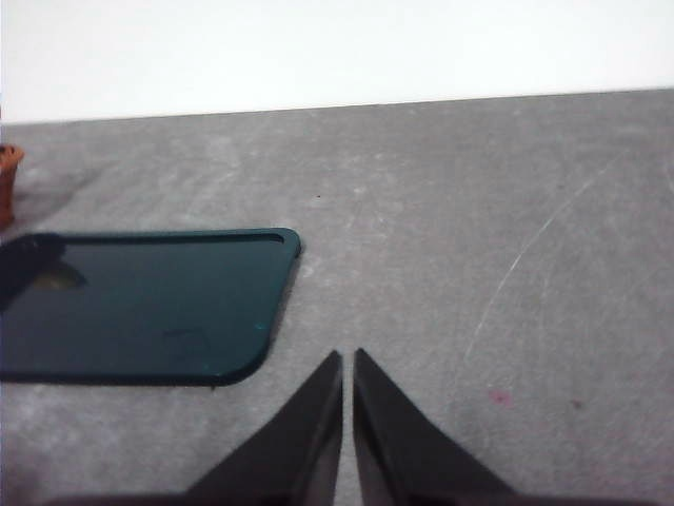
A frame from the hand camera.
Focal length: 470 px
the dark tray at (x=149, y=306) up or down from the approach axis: Down
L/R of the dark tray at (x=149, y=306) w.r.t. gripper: Left
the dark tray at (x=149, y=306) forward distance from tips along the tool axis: 19.5 centimeters
